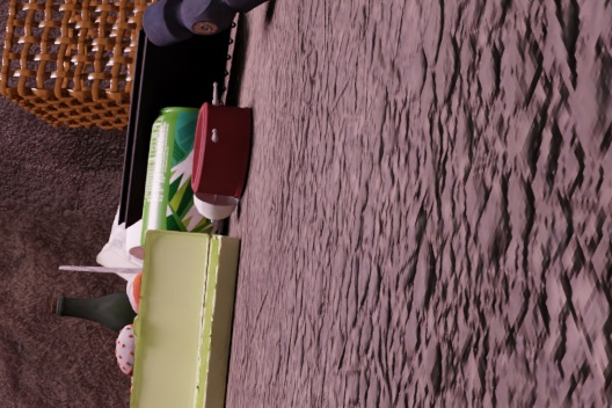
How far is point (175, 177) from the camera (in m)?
1.04
